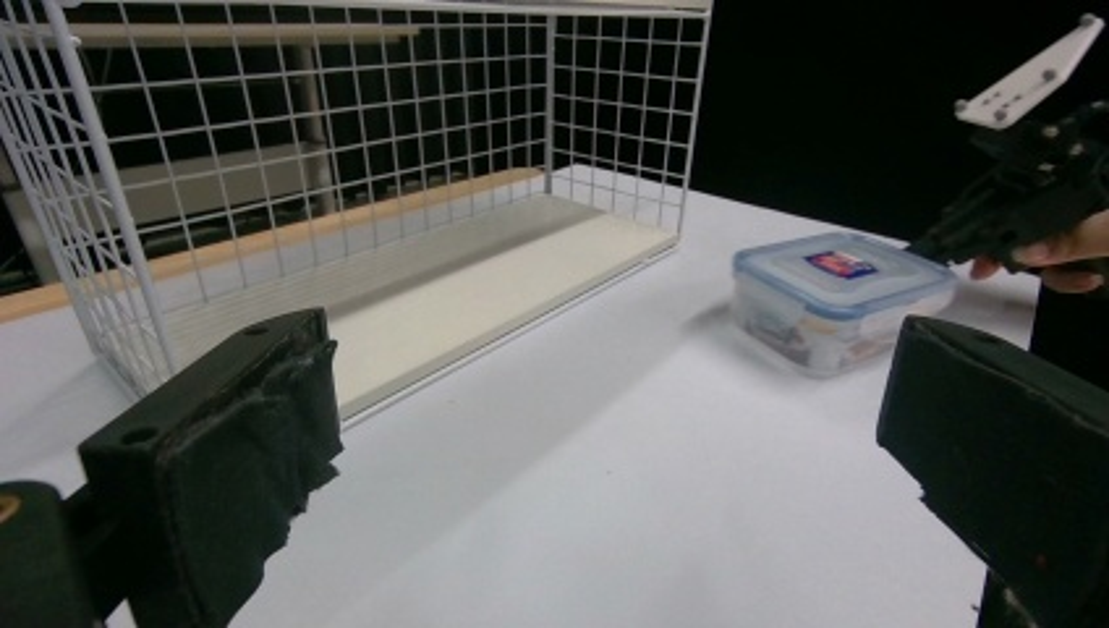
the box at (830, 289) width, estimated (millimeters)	127
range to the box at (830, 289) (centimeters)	33.1
